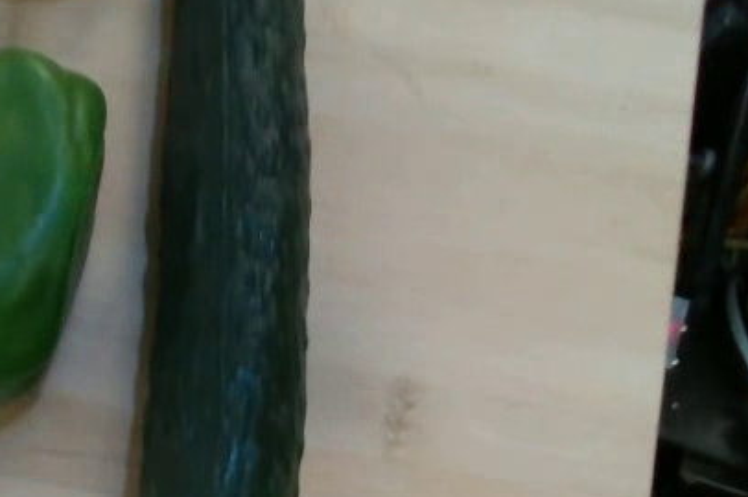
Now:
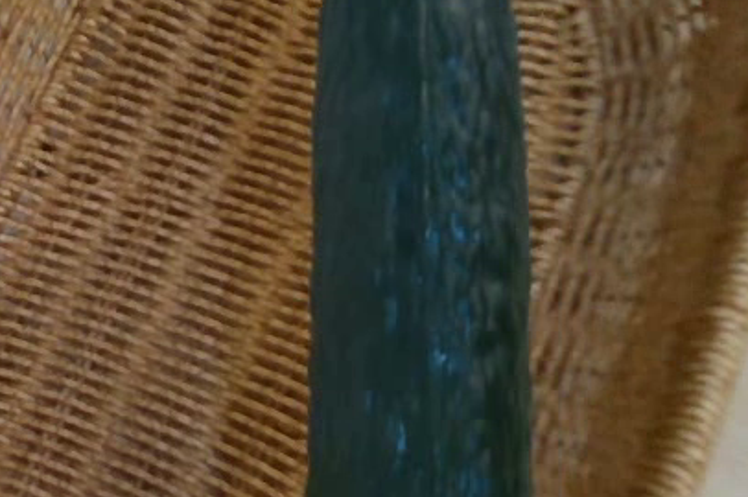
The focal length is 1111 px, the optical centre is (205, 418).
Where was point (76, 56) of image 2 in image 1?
out of view
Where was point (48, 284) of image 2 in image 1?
out of view
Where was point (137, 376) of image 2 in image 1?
out of view
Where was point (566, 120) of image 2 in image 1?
out of view
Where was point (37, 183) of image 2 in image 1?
out of view
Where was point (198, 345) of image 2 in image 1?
out of view
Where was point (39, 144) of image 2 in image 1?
out of view
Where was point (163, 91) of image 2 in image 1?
out of view
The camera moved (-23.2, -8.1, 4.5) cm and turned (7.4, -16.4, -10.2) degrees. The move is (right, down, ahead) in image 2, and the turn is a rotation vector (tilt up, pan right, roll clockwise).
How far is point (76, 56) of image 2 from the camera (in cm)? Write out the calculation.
Match in image 1: out of view, so can't triangulate
Depth by eye ≈ 36.3 cm
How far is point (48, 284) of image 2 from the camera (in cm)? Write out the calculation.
Match in image 1: out of view, so can't triangulate
Depth by eye ≈ 34.7 cm
